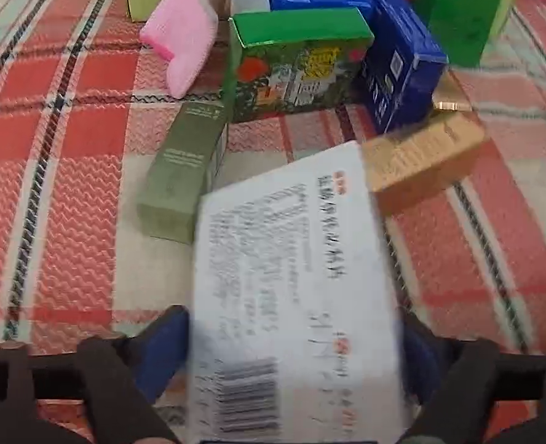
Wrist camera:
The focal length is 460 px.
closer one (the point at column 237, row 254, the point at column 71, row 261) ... point at column 237, row 254
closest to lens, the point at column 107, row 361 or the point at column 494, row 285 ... point at column 107, row 361
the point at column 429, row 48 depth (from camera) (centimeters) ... 19
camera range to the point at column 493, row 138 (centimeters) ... 25
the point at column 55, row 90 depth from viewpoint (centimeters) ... 23
